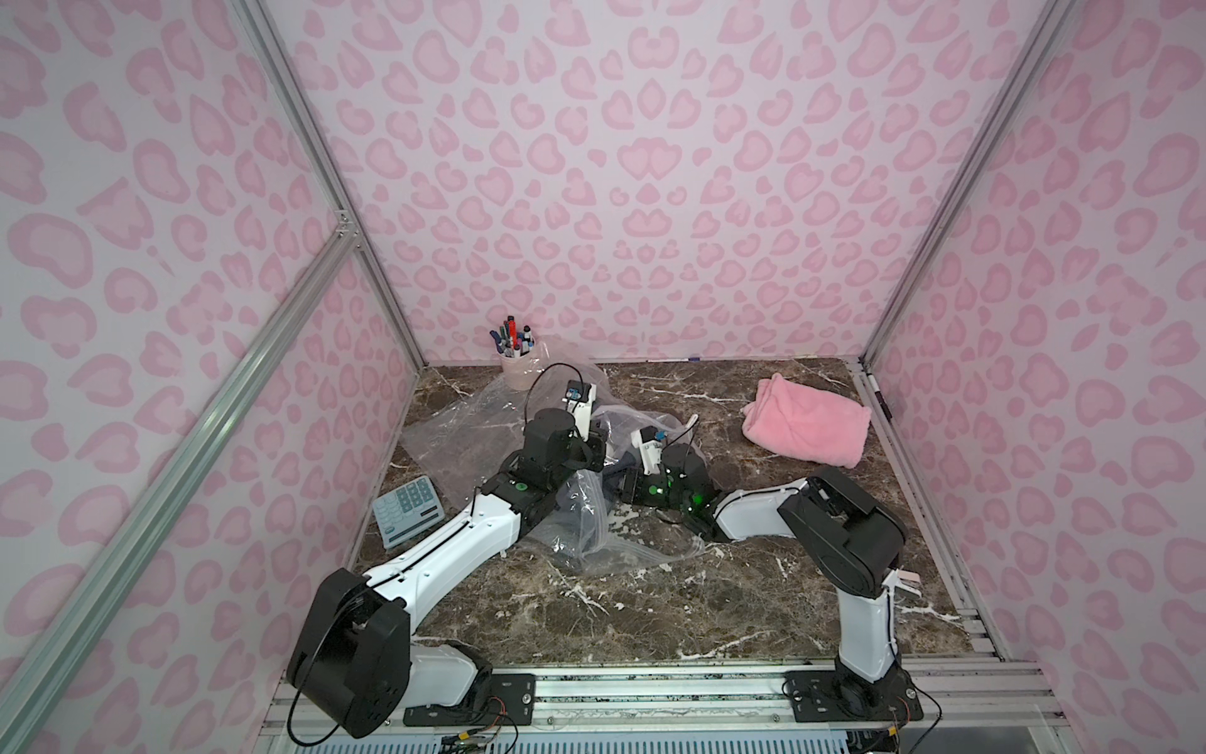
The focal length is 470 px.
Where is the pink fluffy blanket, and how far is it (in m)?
(795, 420), 1.062 m
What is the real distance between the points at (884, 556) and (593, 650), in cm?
50.9
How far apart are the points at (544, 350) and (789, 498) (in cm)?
78.8
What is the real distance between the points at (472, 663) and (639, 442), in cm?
43.7
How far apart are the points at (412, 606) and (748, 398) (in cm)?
90.3
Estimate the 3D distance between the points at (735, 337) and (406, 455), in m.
0.85
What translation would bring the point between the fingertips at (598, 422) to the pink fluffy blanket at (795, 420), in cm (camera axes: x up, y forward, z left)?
-0.6, 22.1, -43.4
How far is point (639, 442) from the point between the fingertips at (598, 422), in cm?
9.2
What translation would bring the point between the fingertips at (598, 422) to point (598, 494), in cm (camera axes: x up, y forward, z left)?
-12.0, -4.5, -0.1
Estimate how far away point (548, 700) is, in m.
0.76
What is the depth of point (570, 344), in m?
1.22
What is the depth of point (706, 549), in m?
0.91
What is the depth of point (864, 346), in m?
1.25
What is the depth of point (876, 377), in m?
1.25
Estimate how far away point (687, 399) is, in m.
1.16
